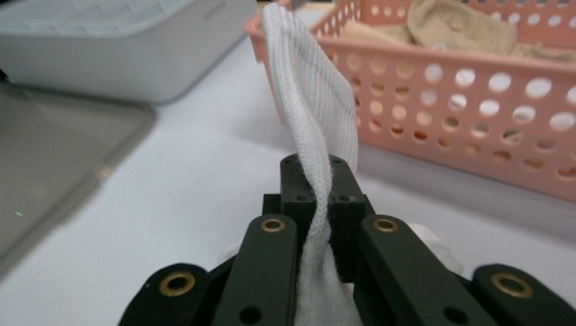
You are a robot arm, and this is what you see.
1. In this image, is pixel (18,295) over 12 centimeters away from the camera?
yes
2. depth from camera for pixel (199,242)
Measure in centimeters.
18.8 centimeters
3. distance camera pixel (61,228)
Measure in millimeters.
213 millimeters
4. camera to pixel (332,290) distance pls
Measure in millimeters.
82 millimeters
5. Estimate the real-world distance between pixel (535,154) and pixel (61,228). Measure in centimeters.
30.7 centimeters
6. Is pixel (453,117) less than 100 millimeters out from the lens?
no
